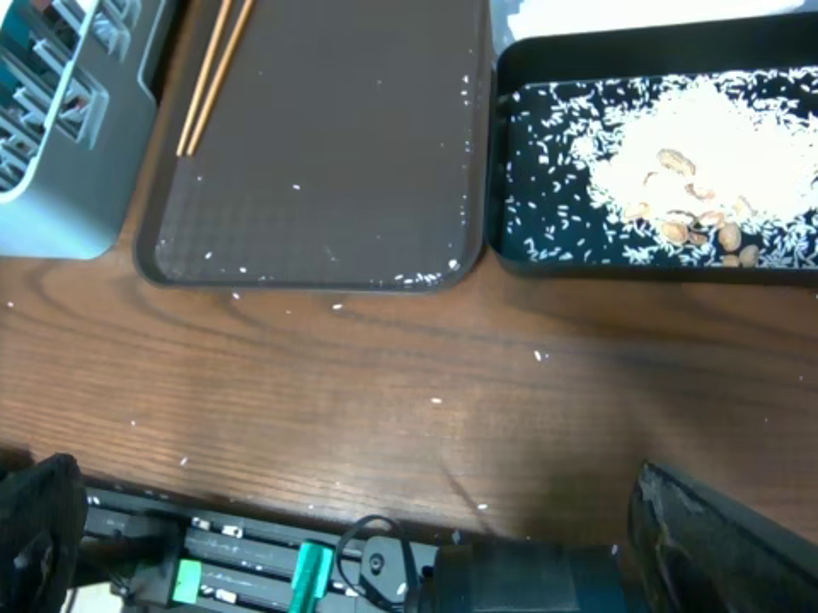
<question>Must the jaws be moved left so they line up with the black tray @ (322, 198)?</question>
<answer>yes</answer>
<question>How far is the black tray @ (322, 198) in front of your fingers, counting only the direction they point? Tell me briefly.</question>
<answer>Something like 0.381 m.</answer>
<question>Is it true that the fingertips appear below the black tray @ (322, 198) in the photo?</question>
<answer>Yes.</answer>
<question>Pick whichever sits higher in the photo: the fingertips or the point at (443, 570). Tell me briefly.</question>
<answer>In the photo, the fingertips appear higher than the point at (443, 570).</answer>
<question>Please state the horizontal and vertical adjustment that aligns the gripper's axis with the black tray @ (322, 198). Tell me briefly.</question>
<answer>It's 0.025 m left and 0.039 m down.</answer>
